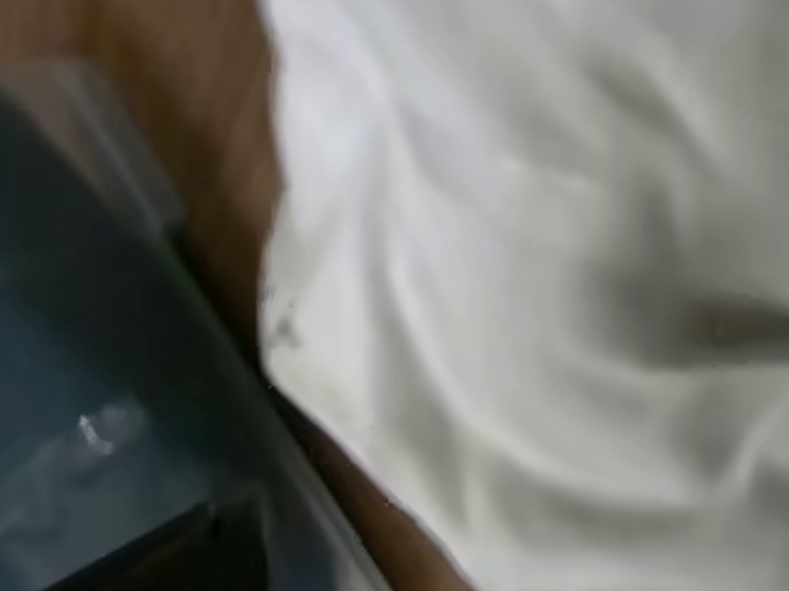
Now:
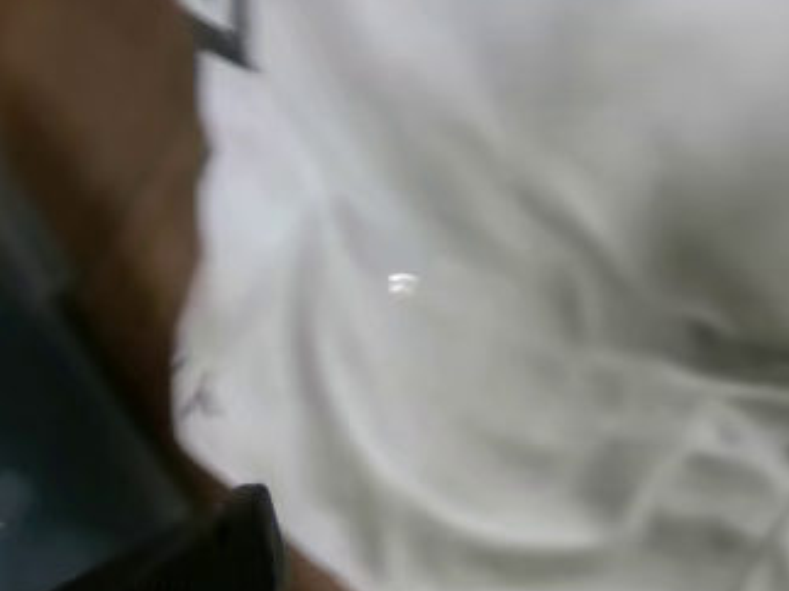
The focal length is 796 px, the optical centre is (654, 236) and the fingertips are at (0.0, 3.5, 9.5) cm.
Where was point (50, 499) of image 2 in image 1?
[167, 427]
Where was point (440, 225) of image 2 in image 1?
[514, 121]
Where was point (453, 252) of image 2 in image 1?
[524, 155]
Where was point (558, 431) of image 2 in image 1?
[650, 368]
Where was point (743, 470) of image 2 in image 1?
out of view
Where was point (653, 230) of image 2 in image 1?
[766, 109]
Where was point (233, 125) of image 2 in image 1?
[295, 29]
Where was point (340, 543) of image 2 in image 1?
[420, 486]
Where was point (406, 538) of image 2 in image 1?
[486, 484]
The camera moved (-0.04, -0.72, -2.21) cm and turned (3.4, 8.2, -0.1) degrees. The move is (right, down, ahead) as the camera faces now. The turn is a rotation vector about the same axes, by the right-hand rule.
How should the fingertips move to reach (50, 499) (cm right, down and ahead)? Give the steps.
Same point in image 1: (167, 427)
Lens distortion: small
Corrected for the turn = (167, 427) rotated by (-3.4, -8.2, 0.1) degrees = (-17, 501)
Parallax in x = -17 − 50 = -67 px
Pixels from centre = -17 − 654 = -671 px
Depth = (focal length × move right − pixels from centre × move ahead) / parallax = (796 × (-0.04) − (-671) × (-2.21)) / (-67) = (-31.84 − 1482.91) / (-67) = -1514.75 / (-67) = 22.6 cm
Right of the camera ≈ -17.5 cm
Down from the camera ≈ 7.6 cm
Offset = (right, down, depth) − fingertips = (-17.5, 7.6, 22.6) − (0.0, 3.5, 9.5) = (-17.5, 4.1, 13.1) cm
Would closing now pinch that exact spot? no
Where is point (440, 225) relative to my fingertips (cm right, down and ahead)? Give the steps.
Same point in image 1: (514, 121)
Lens distortion: small
Corrected for the turn = (514, 121) rotated by (-3.4, -8.2, 0.1) degrees = (394, 165)
Parallax in y = 165 − 225 = -60 px
Pixels from centre = 165 − 236 = -71 px
Depth = (focal length × move down − pixels from centre × move ahead) / parallax = (796 × (-0.72) − (-71) × (-2.21)) / (-60) = (-573.12 − 156.91) / (-60) = -730.03 / (-60) = 12.2 cm
Right of the camera = (x − centre x) × depth / focal length = (440 − 654) × 12.2 / 796 = -3.3 cm
Down from the camera = (y − centre y) × depth / focal length = (225 − 236) × 12.2 / 796 = -0.2 cm
Offset = (right, down, depth) − fingertips = (-3.3, -0.2, 12.2) − (0.0, 3.5, 9.5) = (-3.3, -3.7, 2.7) cm
Would closing now pinch that exact spot? no
